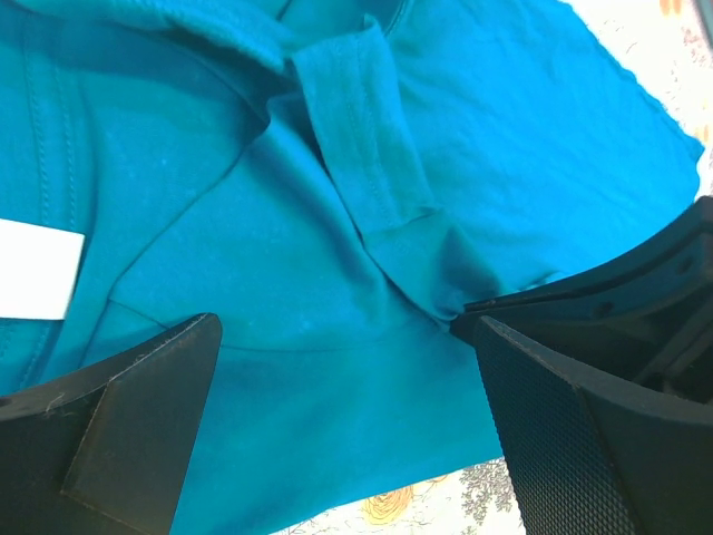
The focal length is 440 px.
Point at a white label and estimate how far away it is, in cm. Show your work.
Pixel: (40, 256)
Edges: (25, 318), (42, 226)
Size in the image = √((42 - 25)² + (318 - 226)²) = 94 px
Physical size ≈ 2.6 cm
Distance = focal length · physical size / size in the image = 440 · 2.6 / 94 = 12.2 cm
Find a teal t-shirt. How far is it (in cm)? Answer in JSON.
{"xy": [325, 173], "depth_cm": 17.2}
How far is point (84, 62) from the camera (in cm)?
12.5
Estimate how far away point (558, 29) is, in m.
0.295
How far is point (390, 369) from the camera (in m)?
0.207
